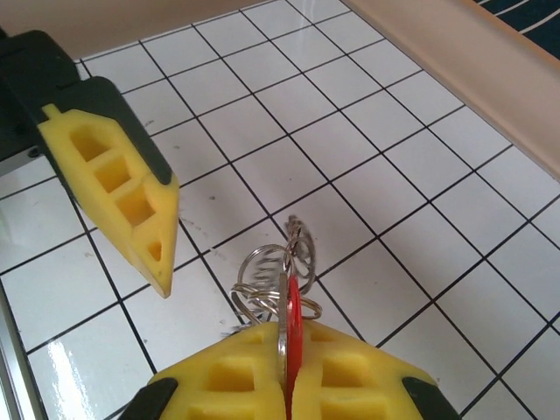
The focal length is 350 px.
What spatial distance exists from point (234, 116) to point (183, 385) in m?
0.499

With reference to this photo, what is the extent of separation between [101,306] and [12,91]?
330mm

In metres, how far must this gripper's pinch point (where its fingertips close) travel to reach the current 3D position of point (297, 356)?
0.024

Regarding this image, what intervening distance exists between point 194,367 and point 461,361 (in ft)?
1.321

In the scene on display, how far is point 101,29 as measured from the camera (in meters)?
0.587

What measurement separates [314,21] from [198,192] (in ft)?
1.429

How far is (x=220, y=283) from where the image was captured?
40.0 cm

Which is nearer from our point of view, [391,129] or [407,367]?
[407,367]

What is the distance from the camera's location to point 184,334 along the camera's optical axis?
369 millimetres

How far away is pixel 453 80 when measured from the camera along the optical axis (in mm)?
605

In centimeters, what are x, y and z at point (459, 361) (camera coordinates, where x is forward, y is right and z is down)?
(37.8, 19.9, 16.4)

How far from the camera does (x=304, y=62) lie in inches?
23.63

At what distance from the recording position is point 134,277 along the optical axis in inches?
15.53

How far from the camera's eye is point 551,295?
42.6 cm

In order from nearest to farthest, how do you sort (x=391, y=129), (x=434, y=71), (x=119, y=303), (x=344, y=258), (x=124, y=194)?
(x=124, y=194) → (x=119, y=303) → (x=344, y=258) → (x=391, y=129) → (x=434, y=71)

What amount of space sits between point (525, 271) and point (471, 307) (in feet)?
0.321

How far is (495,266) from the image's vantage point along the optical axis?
1.440 ft

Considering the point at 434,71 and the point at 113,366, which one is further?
the point at 434,71

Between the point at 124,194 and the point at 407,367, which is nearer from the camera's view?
the point at 407,367

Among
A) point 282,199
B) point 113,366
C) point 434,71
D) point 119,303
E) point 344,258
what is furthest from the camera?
point 434,71

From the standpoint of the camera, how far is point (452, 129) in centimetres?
55.1

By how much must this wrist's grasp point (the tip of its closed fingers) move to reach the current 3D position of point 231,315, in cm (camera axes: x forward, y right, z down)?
(29.1, -5.6, 7.9)

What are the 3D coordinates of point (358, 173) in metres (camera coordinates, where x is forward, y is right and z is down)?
(0.492, 0.112, -0.057)

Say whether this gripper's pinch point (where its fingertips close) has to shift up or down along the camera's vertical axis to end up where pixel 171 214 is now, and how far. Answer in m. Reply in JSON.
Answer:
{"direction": "up", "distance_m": 0.034}

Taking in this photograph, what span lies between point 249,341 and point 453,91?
25.57 inches

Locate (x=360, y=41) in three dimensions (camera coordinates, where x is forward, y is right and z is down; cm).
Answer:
(64.2, 15.0, -32.2)

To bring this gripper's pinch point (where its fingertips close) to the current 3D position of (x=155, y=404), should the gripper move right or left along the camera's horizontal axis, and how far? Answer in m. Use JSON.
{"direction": "left", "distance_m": 0.023}
